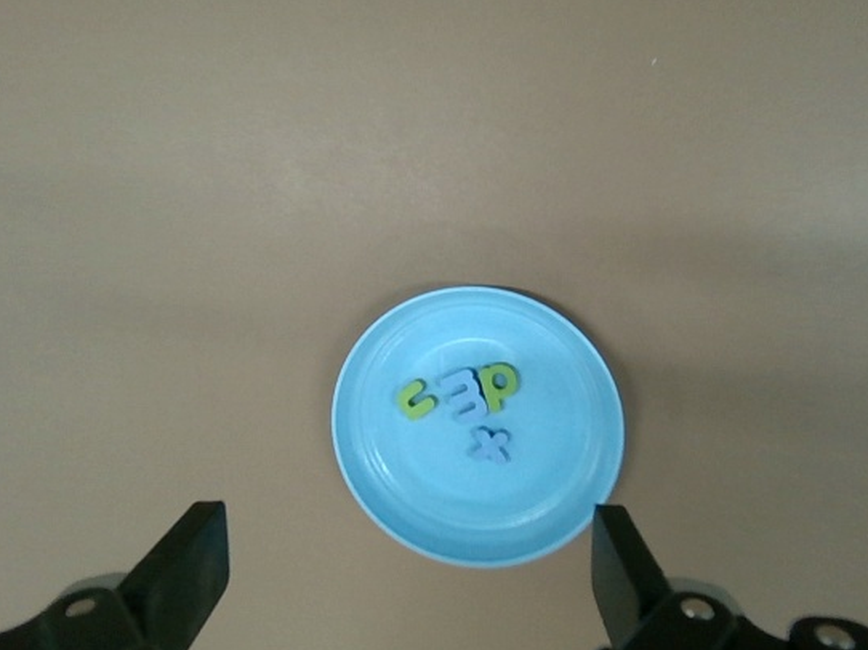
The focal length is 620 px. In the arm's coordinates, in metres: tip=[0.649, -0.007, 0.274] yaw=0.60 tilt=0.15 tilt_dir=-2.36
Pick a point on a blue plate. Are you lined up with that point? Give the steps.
Blue plate: at (481, 429)
Where the gripper would land: (492, 349)
Error right in the picture ≈ -0.007 m
Error up in the picture ≈ -0.057 m
Picture right, in the arm's axes = (cos(yaw), sin(yaw)) = (cos(0.60), sin(0.60)) = (0.825, 0.565)
Picture up, in the arm's axes = (-sin(yaw), cos(yaw)) = (-0.565, 0.825)
Move = error right × picture right + error up × picture up = -0.007 × (0.825, 0.565) + (-0.057) × (-0.565, 0.825) = (0.026, -0.051) m
Goal = tip + move = (0.649, -0.007) + (0.026, -0.051) = (0.675, -0.058) m
Length of the move = √(0.026² + (-0.051)²) = 0.057 m
Lined up (within 0.02 m)? 0.057 ≥ 0.02, so no
